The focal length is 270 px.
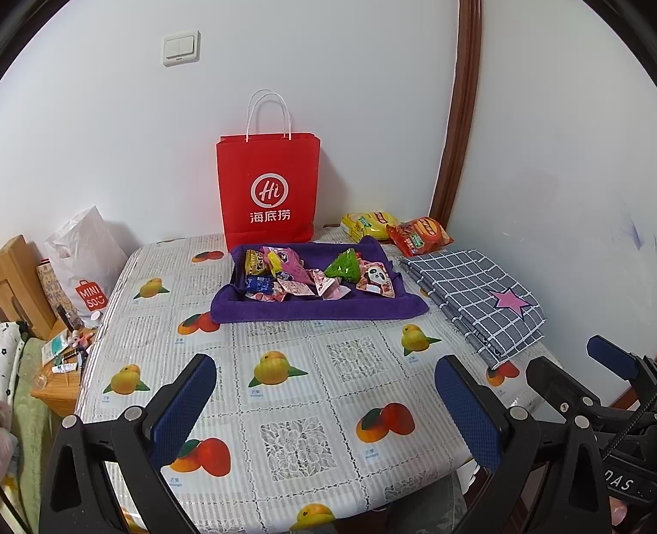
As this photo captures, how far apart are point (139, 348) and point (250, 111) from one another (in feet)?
1.86

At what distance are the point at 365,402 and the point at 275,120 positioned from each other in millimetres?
631

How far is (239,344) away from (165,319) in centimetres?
16.3

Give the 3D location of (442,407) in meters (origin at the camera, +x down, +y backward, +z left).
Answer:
(0.199, -0.317, -0.165)

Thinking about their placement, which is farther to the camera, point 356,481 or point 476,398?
point 356,481

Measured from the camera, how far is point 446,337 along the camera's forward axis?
0.43 m

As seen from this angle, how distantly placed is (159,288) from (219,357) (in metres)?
0.25

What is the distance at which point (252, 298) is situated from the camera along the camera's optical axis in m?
0.47

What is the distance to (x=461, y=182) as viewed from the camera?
2.539 feet

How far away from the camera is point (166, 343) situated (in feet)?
1.21

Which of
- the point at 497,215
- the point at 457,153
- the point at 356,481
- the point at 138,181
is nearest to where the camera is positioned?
the point at 356,481

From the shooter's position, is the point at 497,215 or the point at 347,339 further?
the point at 497,215

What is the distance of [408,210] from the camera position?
873 millimetres

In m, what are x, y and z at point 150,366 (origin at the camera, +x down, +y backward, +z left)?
(0.153, -0.325, 0.281)

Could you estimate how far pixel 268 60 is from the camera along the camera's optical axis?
1.560 feet

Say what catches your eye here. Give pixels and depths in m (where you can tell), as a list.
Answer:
- purple towel (313, 312): 0.446 m
- pink star (511, 301): 0.490 m
- red paper bag (268, 198): 0.575 m
- yellow chip bag (369, 223): 0.706 m
- orange chip bag (421, 236): 0.677 m
- white Miniso bag (82, 262)

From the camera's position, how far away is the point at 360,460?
25.2 cm

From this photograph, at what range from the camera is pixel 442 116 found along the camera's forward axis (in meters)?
0.69
